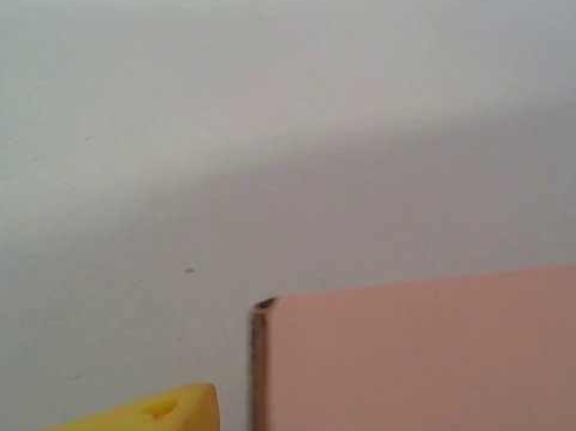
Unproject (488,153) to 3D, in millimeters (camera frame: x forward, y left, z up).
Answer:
(212, -93, 29)

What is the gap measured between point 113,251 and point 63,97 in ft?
0.201

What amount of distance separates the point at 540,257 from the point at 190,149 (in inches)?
5.91

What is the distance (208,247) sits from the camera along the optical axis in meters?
0.162

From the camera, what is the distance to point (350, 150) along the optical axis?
0.634 ft

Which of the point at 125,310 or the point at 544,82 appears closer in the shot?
the point at 125,310

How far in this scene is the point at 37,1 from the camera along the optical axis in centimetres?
18.8

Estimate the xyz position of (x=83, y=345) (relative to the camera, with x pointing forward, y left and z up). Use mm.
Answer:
(140, 59, -38)

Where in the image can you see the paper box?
[482,400]

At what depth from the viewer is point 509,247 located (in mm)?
191

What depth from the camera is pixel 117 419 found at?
7.8cm

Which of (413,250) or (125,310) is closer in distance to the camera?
(125,310)

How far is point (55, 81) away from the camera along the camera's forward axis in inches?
6.90

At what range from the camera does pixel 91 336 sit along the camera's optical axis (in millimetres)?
142

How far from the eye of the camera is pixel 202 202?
0.168 meters

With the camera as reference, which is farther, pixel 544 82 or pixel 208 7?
pixel 544 82

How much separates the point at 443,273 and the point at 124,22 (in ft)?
0.525

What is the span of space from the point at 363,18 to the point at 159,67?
0.103 meters
